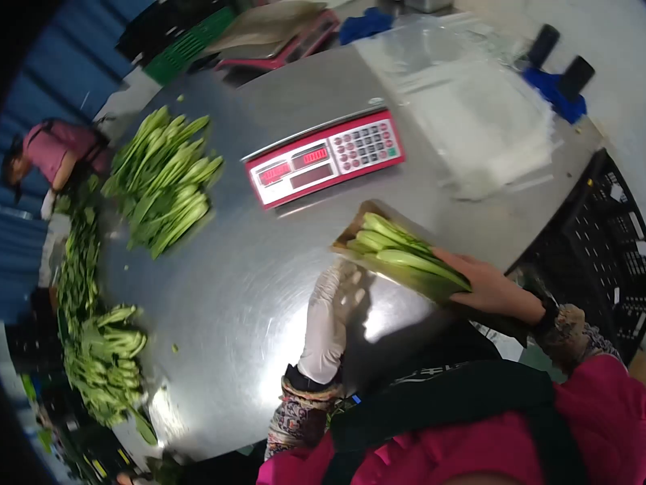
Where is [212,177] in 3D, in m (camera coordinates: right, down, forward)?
(-0.302, -0.172, 0.606)

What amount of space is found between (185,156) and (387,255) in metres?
0.551

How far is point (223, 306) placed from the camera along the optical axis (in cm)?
52.9

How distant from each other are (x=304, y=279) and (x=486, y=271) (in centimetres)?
34.0

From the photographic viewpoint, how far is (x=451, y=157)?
0.432 meters

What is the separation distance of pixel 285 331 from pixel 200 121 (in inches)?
24.25

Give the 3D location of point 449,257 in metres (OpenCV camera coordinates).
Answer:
(0.182, 0.022, 0.325)

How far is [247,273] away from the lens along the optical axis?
535mm

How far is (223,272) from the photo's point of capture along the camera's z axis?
0.550 meters

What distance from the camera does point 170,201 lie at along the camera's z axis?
1.765ft

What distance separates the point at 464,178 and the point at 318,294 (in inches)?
14.14

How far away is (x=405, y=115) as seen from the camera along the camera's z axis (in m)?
0.473

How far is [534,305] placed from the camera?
0.232 meters

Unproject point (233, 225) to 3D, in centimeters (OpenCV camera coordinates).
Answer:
(-21.9, -4.1, 57.7)

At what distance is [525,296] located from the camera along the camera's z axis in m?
0.245

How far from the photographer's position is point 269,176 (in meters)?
0.468
